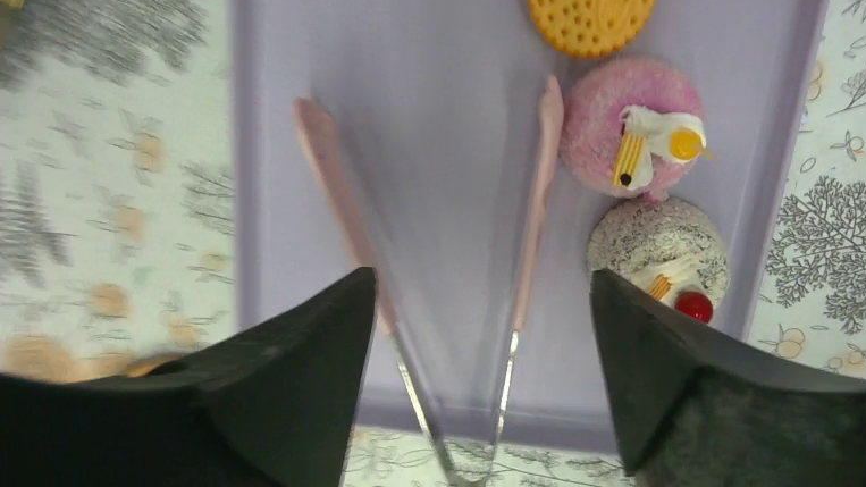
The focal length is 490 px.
Please identify whether the pink cupcake at (632, 134) or the lilac tray at (383, 26) is closer to the gripper's fingertips.

the pink cupcake

The gripper stays where it is. In which sideways direction in the picture should the white speckled cupcake at (653, 240) be moved to line up with it?

left

What 3D move in camera directions (left/right, up/down, forward/back) takes the red cherry at (692, 299) to the position of the lilac tray at (383, 26)?

left: 116 millimetres; up: 106 millimetres; forward: 19 millimetres

In this photo, which way must the white speckled cupcake at (653, 240) travel vertically to reach the lilac tray at (383, 26): up or down?

up

If the gripper moves 40 millimetres straight forward, do its fingertips overshoot the position level with the white speckled cupcake at (653, 240)?

yes

